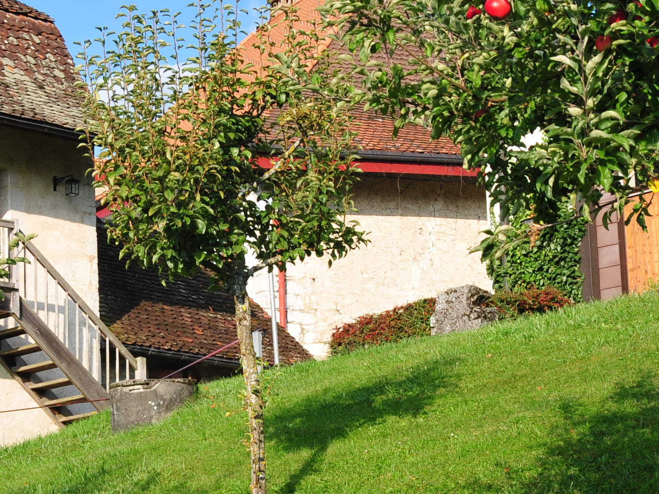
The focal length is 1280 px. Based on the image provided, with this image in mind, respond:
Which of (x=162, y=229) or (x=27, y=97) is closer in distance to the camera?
(x=162, y=229)

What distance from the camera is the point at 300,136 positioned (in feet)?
37.4

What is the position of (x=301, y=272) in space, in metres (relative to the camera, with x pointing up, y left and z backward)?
(-0.51, 0.56, -25.39)

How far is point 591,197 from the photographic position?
618 cm

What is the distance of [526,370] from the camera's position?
46.0 ft

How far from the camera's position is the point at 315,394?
598 inches

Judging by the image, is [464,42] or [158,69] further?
[158,69]

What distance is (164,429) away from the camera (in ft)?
50.3

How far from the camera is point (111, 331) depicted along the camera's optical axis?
20.5 metres

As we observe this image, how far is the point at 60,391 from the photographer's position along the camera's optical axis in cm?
2091

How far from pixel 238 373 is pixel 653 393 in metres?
12.3

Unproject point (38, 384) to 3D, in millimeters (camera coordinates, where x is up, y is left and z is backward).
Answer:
(-2260, 4769, -20757)

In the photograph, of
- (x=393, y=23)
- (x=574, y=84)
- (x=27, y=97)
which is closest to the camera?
(x=574, y=84)

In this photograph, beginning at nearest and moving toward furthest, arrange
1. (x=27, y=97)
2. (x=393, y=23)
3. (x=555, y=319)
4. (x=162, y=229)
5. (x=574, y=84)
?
(x=574, y=84) → (x=393, y=23) → (x=162, y=229) → (x=555, y=319) → (x=27, y=97)

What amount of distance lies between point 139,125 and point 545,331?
21.7ft

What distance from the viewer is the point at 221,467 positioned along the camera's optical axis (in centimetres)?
1266

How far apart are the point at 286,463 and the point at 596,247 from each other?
896 centimetres

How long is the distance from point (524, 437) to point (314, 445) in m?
2.34

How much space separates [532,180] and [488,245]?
626 millimetres

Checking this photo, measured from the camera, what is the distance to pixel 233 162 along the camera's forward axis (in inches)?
438

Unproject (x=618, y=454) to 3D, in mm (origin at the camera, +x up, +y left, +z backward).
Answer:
(-1627, -2248, -10109)

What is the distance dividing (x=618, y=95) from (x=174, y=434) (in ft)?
32.0
